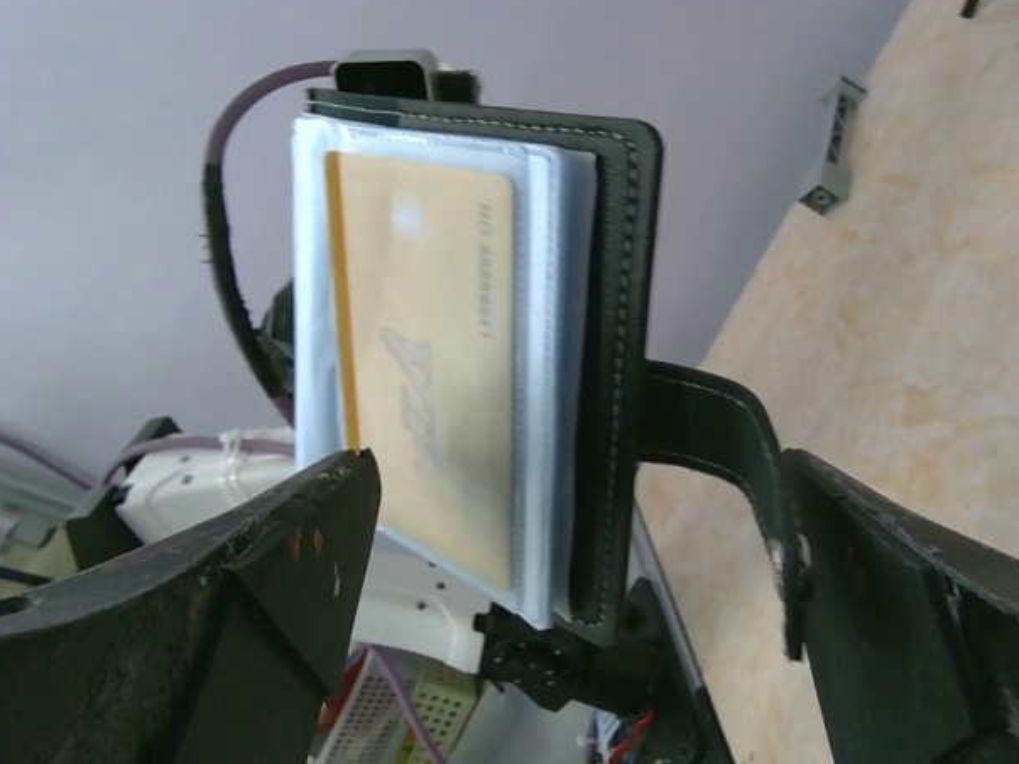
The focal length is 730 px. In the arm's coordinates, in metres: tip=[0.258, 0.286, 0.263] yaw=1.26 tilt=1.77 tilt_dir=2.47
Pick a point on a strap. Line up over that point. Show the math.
Strap: at (708, 433)
Where the gripper would land: (572, 464)
Error right in the picture: about 0.024 m
Error up in the picture: about -0.009 m, after correcting for the viewing angle (in raw pixels, the point is above the landing spot)
Picture right, in the arm's axes = (cos(yaw), sin(yaw)) = (cos(1.26), sin(1.26)) = (0.306, 0.952)
Picture up, in the arm's axes = (-sin(yaw), cos(yaw)) = (-0.952, 0.306)
Move = error right * picture right + error up * picture up = 0.024 * (0.306, 0.952) + (-0.009) * (-0.952, 0.306) = (0.016, 0.020) m
Goal = tip + move = (0.258, 0.286) + (0.016, 0.020) = (0.274, 0.306) m
Distance to move = sqrt(0.016^2 + 0.020^2) = 0.026 m
Lined up already (within 0.02 m)? 0.026 >= 0.02, so no
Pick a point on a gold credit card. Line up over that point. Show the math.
Gold credit card: at (419, 215)
Where the gripper would land: (572, 464)
Error right in the picture: about 0.025 m, after correcting for the viewing angle (in raw pixels, the point is left of the landing spot)
Error up in the picture: about 0.016 m
Picture right, in the arm's axes = (cos(yaw), sin(yaw)) = (cos(1.26), sin(1.26)) = (0.306, 0.952)
Picture up, in the arm's axes = (-sin(yaw), cos(yaw)) = (-0.952, 0.306)
Move = error right * picture right + error up * picture up = 0.025 * (0.306, 0.952) + 0.016 * (-0.952, 0.306) = (-0.008, 0.029) m
Goal = tip + move = (0.258, 0.286) + (-0.008, 0.029) = (0.250, 0.315) m
Distance to move = sqrt((-0.008)^2 + 0.029^2) = 0.030 m
Lined up already (within 0.02 m)? 0.030 >= 0.02, so no
